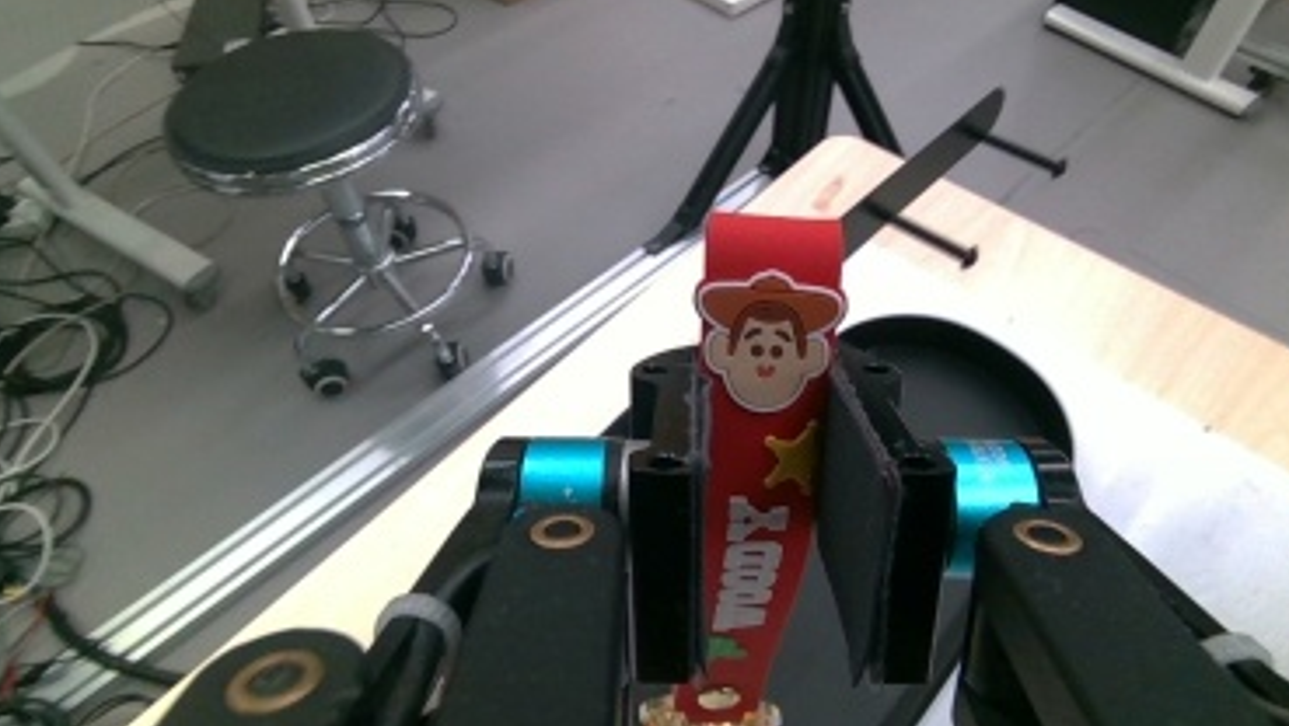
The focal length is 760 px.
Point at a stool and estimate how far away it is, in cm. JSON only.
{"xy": [295, 109], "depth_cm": 93.4}
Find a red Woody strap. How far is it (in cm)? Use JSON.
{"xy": [770, 298], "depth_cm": 8.8}
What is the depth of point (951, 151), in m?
0.31
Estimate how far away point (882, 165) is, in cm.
61.6
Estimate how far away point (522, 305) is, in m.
1.35
